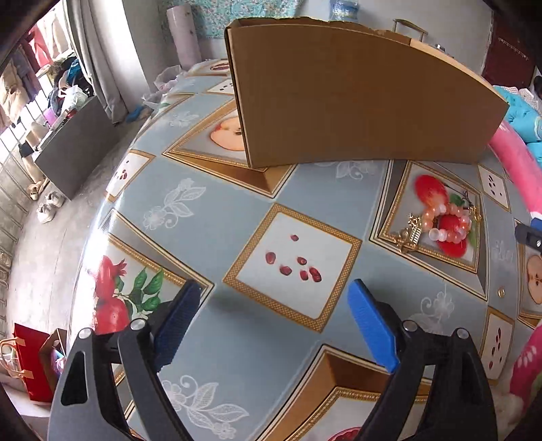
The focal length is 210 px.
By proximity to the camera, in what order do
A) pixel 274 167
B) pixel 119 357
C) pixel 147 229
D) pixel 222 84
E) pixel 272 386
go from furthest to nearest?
pixel 222 84, pixel 274 167, pixel 147 229, pixel 272 386, pixel 119 357

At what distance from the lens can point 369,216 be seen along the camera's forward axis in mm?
139

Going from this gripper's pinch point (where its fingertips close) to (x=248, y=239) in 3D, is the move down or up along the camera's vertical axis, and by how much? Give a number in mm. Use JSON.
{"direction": "up", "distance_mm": 28}

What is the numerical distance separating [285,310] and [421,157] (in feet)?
0.633

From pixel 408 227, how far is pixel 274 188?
0.108 metres

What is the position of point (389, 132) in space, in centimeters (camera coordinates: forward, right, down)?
(13.6, 9.6, -7.8)

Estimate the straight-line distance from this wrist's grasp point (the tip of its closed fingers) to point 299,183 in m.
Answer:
0.078

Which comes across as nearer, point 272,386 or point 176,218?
point 272,386

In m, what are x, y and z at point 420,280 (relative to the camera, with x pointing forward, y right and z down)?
(0.113, 0.103, 0.035)

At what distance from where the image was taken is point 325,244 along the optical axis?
13.1 cm

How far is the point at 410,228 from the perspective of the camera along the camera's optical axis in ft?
0.431

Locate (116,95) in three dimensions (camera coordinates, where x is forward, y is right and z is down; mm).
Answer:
(1015, -1193, -1028)

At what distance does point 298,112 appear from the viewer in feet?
0.396

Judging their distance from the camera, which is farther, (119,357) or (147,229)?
(147,229)

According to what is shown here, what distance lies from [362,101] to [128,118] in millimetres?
1715

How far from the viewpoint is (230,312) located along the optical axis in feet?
0.373

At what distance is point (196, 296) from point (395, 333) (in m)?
0.099

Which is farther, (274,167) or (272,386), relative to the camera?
(274,167)

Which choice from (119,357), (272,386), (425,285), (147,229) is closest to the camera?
(119,357)

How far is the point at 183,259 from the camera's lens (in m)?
0.131

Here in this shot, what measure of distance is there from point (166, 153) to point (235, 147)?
76 millimetres

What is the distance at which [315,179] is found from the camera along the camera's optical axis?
0.158m

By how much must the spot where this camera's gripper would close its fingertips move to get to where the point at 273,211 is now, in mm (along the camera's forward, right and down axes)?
(15, 2, -47)

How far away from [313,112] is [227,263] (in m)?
0.114

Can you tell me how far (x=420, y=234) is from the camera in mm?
130

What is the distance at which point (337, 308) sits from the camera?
11.1 centimetres

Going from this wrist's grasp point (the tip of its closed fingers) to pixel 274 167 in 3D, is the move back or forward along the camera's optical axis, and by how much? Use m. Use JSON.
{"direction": "forward", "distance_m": 0.036}
